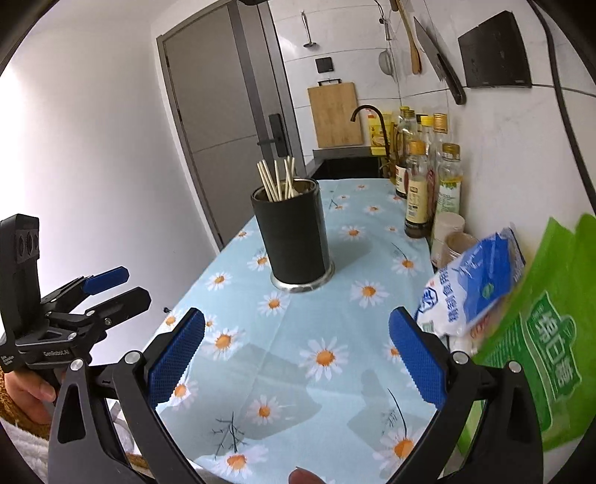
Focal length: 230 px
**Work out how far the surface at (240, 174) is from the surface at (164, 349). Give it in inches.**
62 in

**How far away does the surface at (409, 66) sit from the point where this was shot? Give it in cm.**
53 cm

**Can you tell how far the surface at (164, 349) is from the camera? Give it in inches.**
3 in

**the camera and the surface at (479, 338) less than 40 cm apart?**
yep

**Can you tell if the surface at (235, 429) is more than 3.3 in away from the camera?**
yep

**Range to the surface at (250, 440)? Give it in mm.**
185 mm

